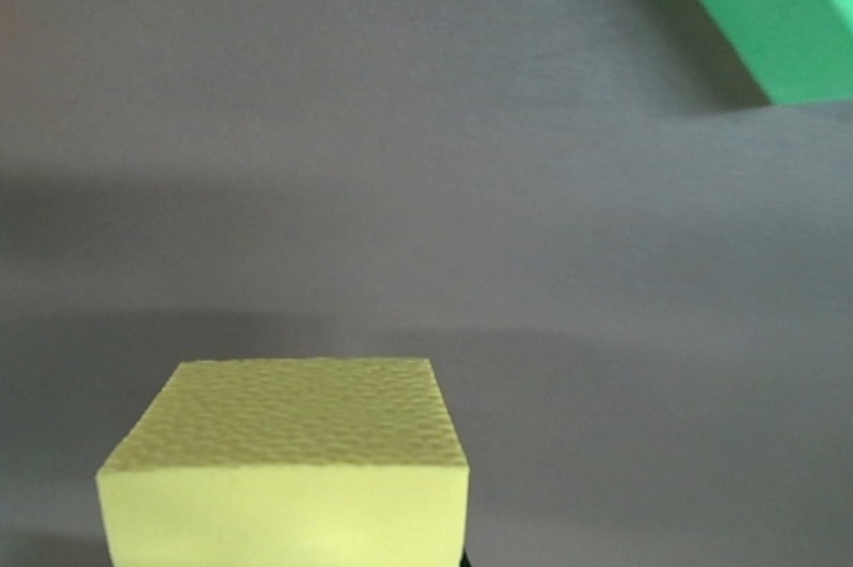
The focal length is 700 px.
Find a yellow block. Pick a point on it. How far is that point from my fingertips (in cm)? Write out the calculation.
Where the fingertips would meet: pixel (303, 542), depth: about 16.4 cm
Yellow block: pixel (286, 494), depth: about 11.3 cm
Ahead = object depth - fingertip depth = 11.3 - 16.4 = -5.1 cm
Right of the fingertips: about 0.1 cm
Down from the fingertips: about -2.6 cm
Straight-line distance = sqrt(ahead^2 + right^2 + down^2) = sqrt((-5.1)^2 + 0.1^2 + (-2.6)^2) = 5.7 cm
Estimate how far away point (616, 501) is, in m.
0.268
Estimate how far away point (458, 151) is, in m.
0.244
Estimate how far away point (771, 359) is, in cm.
25.2
